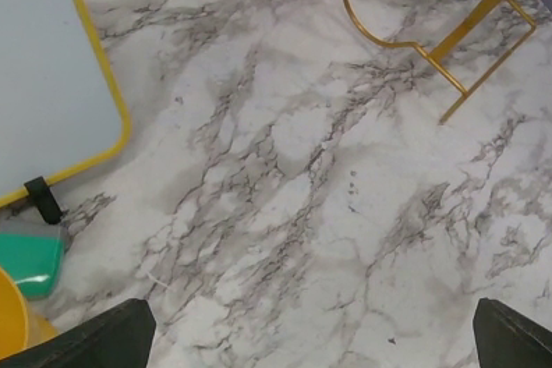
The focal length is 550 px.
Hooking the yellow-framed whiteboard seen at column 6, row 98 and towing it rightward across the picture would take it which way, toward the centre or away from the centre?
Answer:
Toward the centre.
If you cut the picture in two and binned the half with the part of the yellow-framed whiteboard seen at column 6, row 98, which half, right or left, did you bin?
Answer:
Left.
